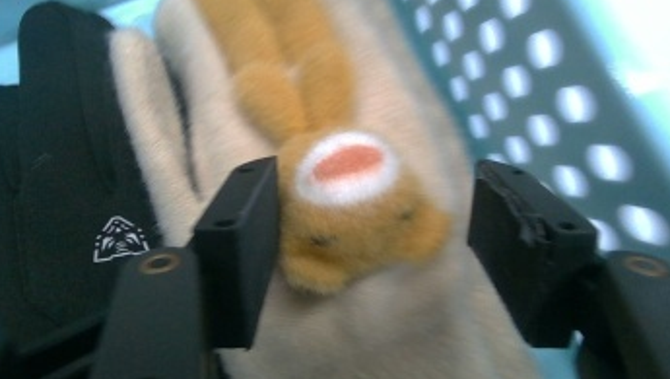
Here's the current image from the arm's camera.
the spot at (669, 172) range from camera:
7.8cm
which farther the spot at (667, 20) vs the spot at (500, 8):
The spot at (667, 20)
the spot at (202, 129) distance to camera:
12.7cm
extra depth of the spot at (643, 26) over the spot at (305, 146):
6.3cm
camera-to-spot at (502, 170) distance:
9.6cm
